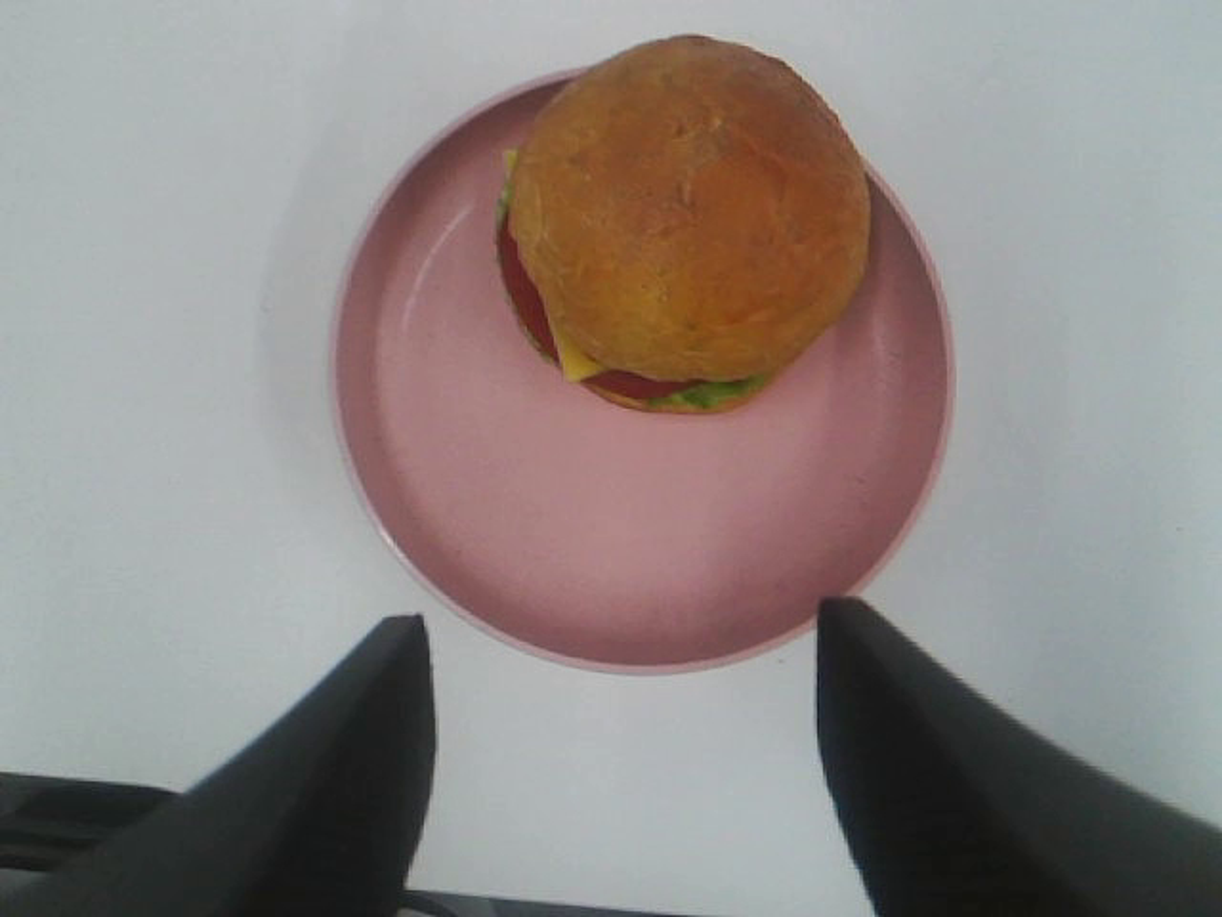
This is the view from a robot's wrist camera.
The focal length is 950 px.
Prompt: Is the round golden-brown burger's width under 6.7cm? Write 1 for yes and 0 for no.
Response: 0

Prompt: The round pink plate or the round golden-brown burger: which one is nearer the camera?
Response: The round golden-brown burger, by the look of it.

Prompt: I'm wondering how far the round golden-brown burger located at column 686, row 214 is from the round pink plate located at column 631, row 554.
Response: Estimated: 13.1cm.

